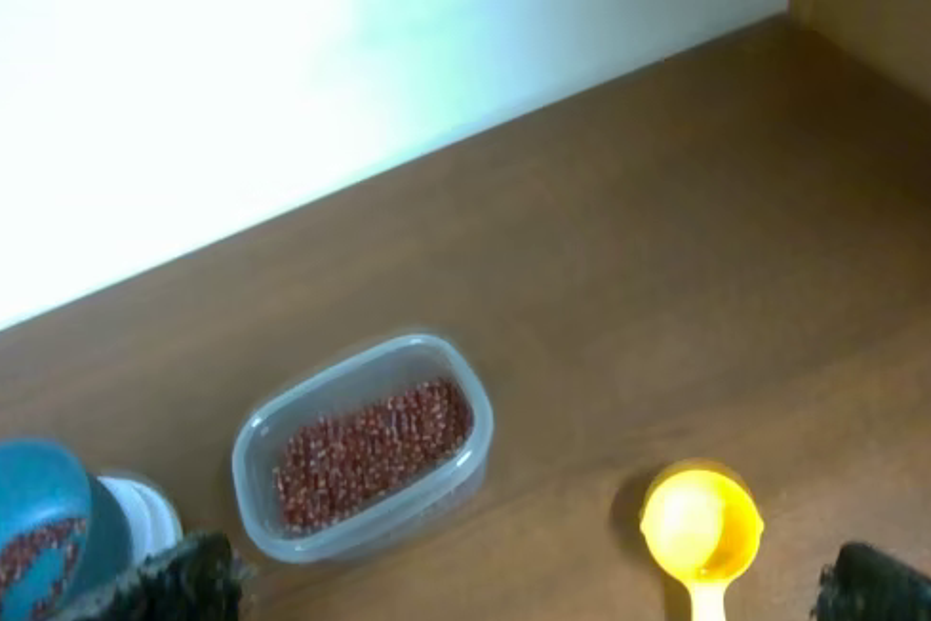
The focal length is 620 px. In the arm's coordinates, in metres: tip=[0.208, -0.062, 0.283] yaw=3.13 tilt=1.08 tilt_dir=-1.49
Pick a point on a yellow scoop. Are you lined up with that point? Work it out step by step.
Yellow scoop: at (701, 522)
Going straight down, the gripper lands: below the picture
Error right in the picture ≈ 0.050 m
Error up in the picture ≈ 0.111 m
Picture right, in the arm's axes = (cos(yaw), sin(yaw)) = (cos(3.13), sin(3.13)) = (-1.000, 0.012)
Picture up, in the arm's axes = (-sin(yaw), cos(yaw)) = (-0.012, -1.000)
Move = error right * picture right + error up * picture up = 0.050 * (-1.000, 0.012) + 0.111 * (-0.012, -1.000) = (-0.051, -0.110) m
Target = tip + move = (0.208, -0.062) + (-0.051, -0.110) = (0.157, -0.172) m
Length of the move = sqrt((-0.051)^2 + (-0.110)^2) = 0.121 m
Lined up (within 0.02 m)? 0.121 >= 0.02, so no
